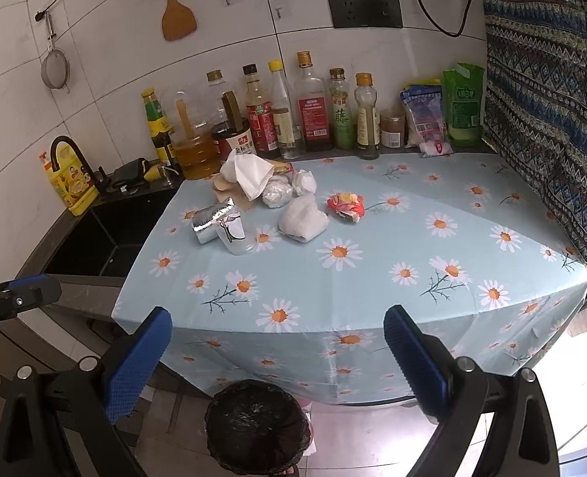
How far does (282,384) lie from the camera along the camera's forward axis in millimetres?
502

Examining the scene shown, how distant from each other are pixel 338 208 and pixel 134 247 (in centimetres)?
72.4

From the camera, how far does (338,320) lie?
1.018ft

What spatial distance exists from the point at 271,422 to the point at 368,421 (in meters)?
0.52

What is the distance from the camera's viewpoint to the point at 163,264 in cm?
43.2

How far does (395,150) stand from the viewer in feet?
1.96

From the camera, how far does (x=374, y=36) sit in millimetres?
464

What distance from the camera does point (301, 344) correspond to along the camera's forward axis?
33.5cm

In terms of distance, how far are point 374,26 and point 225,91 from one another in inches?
15.44

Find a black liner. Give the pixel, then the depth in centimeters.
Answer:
[258,426], 58.8 centimeters

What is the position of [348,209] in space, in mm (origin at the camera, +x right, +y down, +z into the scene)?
(88, -46, 414)

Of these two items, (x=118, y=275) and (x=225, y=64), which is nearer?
(x=225, y=64)

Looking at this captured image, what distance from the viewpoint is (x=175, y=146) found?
0.59 m

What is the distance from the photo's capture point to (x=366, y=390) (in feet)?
1.67

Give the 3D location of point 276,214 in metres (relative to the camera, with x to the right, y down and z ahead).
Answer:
(-0.031, -0.044, 0.481)

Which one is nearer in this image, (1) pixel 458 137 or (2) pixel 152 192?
(1) pixel 458 137

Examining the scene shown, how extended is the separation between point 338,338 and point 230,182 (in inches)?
12.19

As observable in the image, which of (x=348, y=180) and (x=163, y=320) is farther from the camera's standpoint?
(x=348, y=180)
